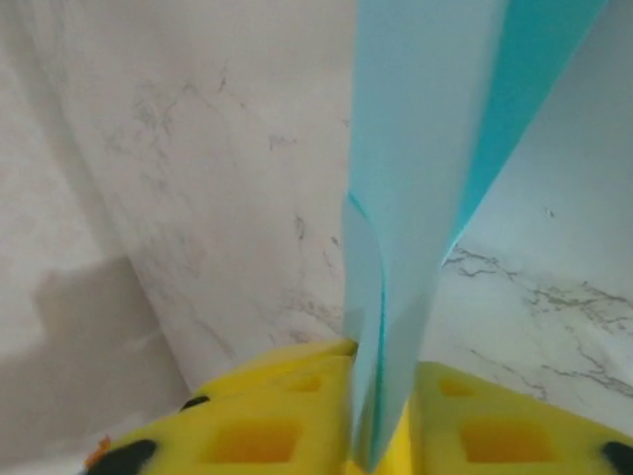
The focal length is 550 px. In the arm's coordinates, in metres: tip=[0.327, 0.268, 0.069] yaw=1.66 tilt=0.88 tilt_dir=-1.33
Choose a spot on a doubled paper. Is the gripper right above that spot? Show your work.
Doubled paper: at (436, 44)
Where the gripper would land: (577, 249)
Error right in the picture ≈ -0.039 m
Error up in the picture ≈ 0.039 m
Picture right, in the arm's axes = (cos(yaw), sin(yaw)) = (cos(1.66), sin(1.66)) = (-0.089, 0.996)
Picture up, in the arm's axes = (-sin(yaw), cos(yaw)) = (-0.996, -0.089)
Move = error right · picture right + error up · picture up = -0.039 · (-0.089, 0.996) + 0.039 · (-0.996, -0.089) = (-0.035, -0.042) m
Goal = tip + move = (0.327, 0.268) + (-0.035, -0.042) = (0.292, 0.226) m
Distance to move = √((-0.035)² + (-0.042)²) = 0.055 m
Lined up (within 0.02 m)? 0.055 ≥ 0.02, so no
